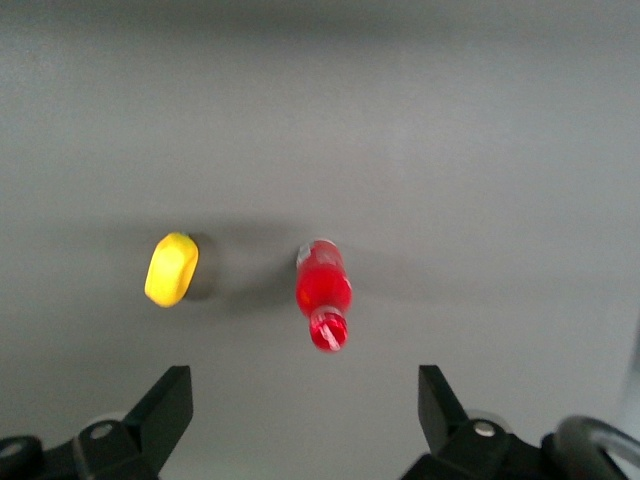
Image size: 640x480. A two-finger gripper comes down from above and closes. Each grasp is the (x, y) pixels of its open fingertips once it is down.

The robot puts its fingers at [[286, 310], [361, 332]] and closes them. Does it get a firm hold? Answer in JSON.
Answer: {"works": true}

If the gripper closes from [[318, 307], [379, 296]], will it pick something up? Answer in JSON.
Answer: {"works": false, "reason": "finger_hits_object"}

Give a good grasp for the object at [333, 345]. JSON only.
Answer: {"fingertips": [[293, 316], [354, 302]]}

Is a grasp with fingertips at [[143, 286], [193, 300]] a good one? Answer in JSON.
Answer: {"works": true}

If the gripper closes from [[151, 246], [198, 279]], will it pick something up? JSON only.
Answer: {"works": true}

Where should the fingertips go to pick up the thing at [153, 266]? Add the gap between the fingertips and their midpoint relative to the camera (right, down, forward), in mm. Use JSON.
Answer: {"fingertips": [[147, 258], [201, 274]], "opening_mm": 60, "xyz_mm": [-167, 29, 430]}

